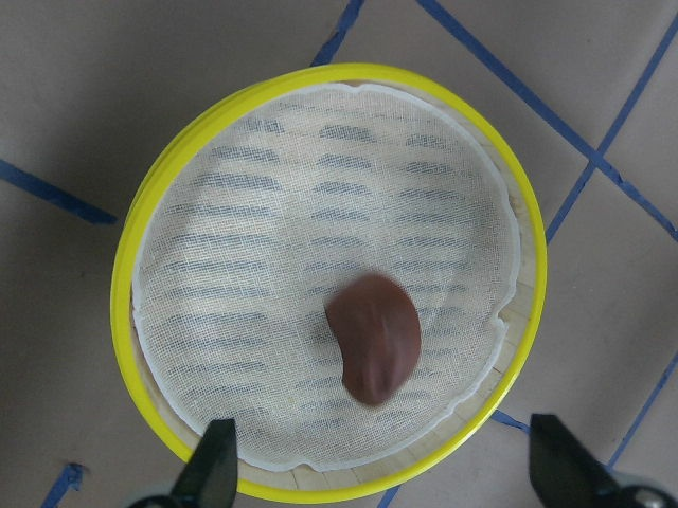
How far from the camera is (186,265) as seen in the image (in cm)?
23.8

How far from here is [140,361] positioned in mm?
217

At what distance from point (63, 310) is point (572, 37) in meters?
0.420

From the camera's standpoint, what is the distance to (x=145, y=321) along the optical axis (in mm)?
229

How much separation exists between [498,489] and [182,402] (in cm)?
35.8

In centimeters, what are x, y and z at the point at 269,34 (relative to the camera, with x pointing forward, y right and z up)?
(31.1, -4.6, 14.1)

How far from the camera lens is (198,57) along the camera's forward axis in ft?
0.989

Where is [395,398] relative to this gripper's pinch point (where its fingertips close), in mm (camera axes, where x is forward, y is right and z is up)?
(139, 20, -29)

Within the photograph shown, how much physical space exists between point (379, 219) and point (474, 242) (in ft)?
0.203

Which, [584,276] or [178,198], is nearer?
[178,198]

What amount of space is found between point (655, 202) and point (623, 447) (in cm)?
26.2

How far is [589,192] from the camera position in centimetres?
42.8

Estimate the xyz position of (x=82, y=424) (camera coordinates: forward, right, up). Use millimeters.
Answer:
(328, -174, -113)

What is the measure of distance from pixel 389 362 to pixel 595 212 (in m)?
0.274

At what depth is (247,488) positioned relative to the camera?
0.240 meters

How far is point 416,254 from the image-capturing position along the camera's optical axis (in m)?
0.283

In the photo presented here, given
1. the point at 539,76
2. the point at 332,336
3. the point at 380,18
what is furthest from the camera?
the point at 539,76

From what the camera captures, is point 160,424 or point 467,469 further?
point 467,469

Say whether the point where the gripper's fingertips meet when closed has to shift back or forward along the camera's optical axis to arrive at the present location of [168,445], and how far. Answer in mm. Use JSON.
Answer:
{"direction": "forward", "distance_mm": 58}

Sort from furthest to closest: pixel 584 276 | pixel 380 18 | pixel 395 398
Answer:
pixel 584 276 → pixel 380 18 → pixel 395 398

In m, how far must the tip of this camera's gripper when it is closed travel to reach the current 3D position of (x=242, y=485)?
0.114

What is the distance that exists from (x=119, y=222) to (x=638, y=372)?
50.4cm

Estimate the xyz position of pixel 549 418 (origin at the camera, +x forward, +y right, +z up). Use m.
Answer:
(0.140, 0.059, -0.046)

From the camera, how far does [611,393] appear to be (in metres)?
0.496

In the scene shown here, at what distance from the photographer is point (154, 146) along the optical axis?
0.999ft

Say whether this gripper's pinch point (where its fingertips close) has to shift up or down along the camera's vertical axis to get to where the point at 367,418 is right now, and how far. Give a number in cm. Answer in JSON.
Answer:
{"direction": "down", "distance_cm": 4.1}

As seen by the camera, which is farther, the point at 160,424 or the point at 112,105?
the point at 112,105
